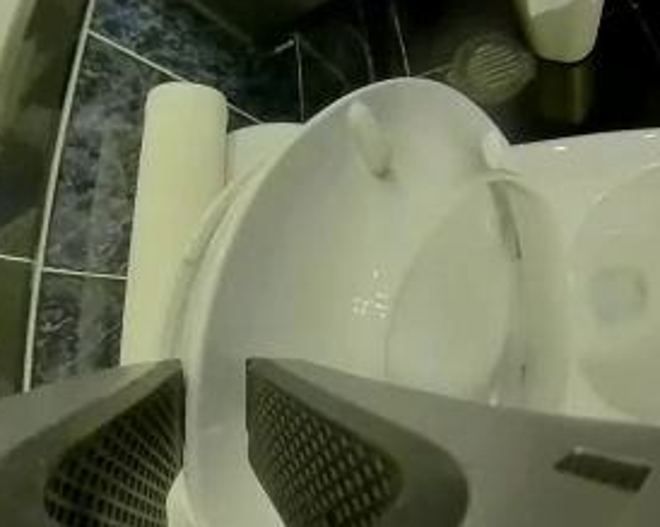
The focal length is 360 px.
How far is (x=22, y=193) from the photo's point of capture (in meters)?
0.20

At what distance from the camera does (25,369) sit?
0.698 feet

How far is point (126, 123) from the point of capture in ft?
0.94

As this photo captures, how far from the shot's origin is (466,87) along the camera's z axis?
883mm

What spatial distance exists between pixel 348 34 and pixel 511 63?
42.3 cm

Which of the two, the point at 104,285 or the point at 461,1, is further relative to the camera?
the point at 461,1

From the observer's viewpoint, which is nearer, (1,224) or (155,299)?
(1,224)

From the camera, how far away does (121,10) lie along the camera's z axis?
27.2 cm

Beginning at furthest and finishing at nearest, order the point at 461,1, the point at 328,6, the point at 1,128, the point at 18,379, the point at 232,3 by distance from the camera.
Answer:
the point at 461,1 → the point at 328,6 → the point at 232,3 → the point at 18,379 → the point at 1,128

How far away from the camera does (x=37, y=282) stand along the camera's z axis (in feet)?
0.72

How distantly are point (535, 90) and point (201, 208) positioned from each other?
872mm

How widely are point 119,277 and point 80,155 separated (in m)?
0.12

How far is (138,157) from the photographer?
0.30 meters

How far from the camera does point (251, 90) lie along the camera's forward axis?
0.47 m

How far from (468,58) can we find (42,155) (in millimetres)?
993

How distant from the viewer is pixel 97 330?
0.27m

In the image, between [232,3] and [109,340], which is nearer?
[109,340]

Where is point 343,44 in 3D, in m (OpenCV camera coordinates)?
(0.060, -0.536, 0.821)

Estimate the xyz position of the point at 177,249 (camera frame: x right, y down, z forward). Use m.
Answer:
(-0.121, -0.009, 0.276)

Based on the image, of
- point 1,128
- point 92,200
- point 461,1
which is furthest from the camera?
point 461,1

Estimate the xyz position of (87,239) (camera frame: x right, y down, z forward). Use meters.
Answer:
(-0.198, -0.013, 0.258)

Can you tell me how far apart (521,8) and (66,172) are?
2.821 feet

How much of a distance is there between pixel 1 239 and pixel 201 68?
1.011 feet
